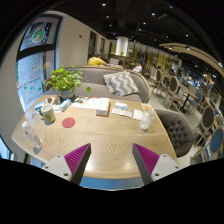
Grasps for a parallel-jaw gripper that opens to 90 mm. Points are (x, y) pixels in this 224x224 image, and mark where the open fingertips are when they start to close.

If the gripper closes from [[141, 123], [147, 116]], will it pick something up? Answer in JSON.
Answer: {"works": false, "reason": "finger_hits_object"}

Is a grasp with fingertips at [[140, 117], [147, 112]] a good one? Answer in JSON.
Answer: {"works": true}

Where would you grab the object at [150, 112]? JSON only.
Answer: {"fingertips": [[141, 114], [154, 120]]}

